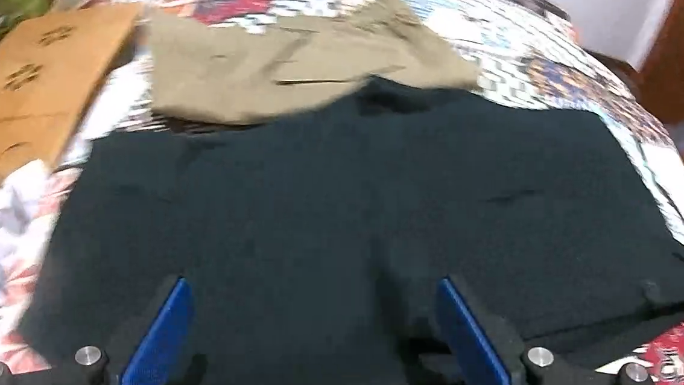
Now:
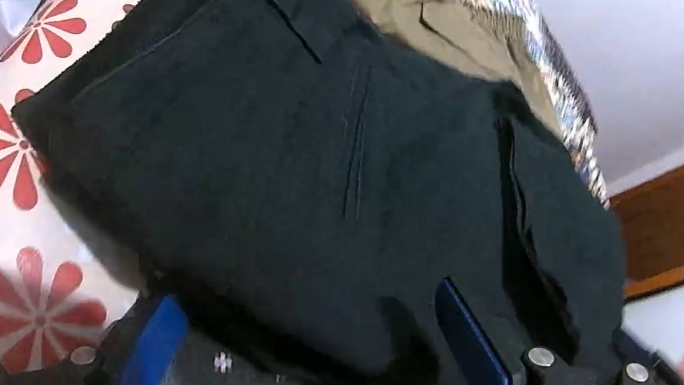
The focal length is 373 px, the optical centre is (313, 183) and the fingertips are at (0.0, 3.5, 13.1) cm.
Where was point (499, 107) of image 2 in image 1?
[370, 111]
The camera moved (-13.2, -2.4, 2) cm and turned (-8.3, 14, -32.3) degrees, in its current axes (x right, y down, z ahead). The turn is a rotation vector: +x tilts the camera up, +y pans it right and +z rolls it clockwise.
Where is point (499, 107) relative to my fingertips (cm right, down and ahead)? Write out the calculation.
Match in image 1: (370, 111)
Lens distortion: too large to triangulate
Depth ~ 25.0 cm
Right of the camera ~ 13.9 cm
Down from the camera ~ -5.7 cm
From the fingertips = (right, down, depth) - fingertips = (13.9, -5.7, 25.0) - (0.0, 3.5, 13.1) = (13.9, -9.2, 11.9) cm
Would closing now pinch that exact spot? no
